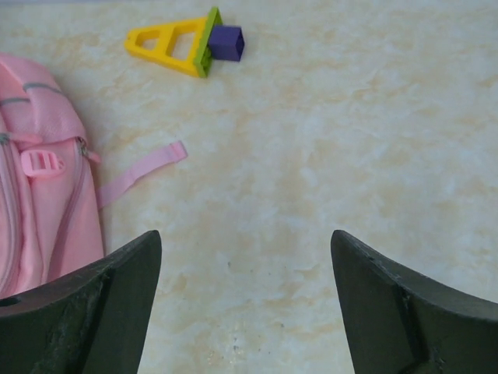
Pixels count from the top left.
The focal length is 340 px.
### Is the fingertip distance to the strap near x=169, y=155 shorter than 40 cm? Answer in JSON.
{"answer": true}

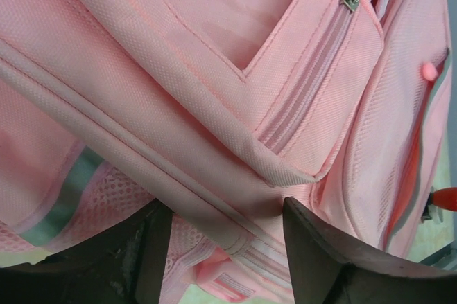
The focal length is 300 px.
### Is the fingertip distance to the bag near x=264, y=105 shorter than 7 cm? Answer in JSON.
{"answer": true}

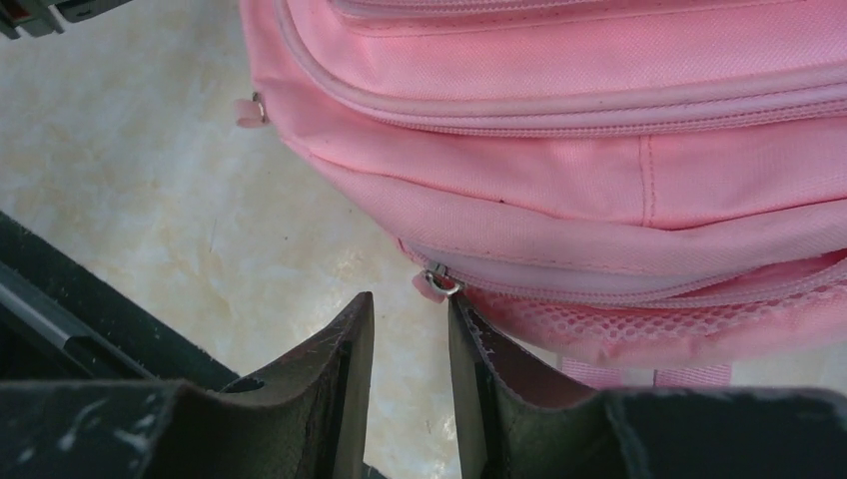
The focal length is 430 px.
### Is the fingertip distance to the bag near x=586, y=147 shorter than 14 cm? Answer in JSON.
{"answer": true}

